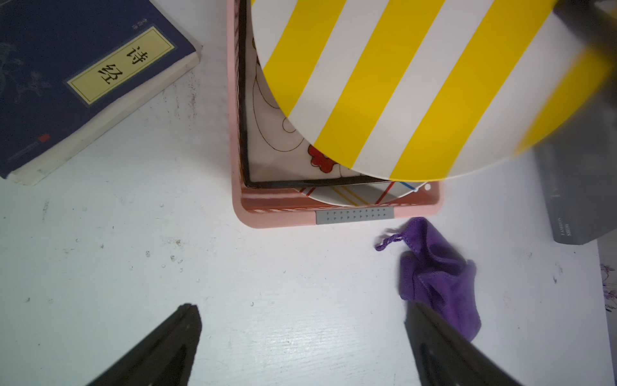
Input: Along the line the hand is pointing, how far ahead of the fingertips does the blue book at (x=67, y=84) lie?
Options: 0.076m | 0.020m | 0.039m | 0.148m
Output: 0.148m
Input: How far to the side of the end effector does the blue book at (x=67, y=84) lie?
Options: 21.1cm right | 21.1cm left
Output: 21.1cm left
